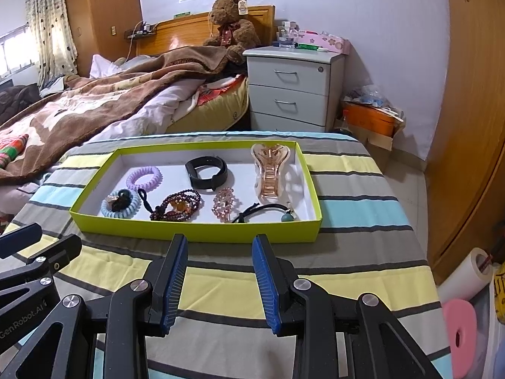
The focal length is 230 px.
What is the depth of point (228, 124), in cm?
103.9
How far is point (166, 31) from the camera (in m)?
1.636
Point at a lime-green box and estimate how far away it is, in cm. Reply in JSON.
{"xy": [170, 159], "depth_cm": 34.5}
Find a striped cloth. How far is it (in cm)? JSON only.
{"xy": [220, 364], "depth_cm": 13.3}
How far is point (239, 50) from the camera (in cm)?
97.4
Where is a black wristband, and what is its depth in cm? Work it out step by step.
Location: (219, 179)
Edges: (190, 179), (227, 167)
Size in the image = √((227 − 190)² + (179 − 167)²) = 39 px
Actual size ≈ 5.0 cm
Depth = focal length × actual size / size in the image = 230 × 5.0 / 39 = 29.5 cm
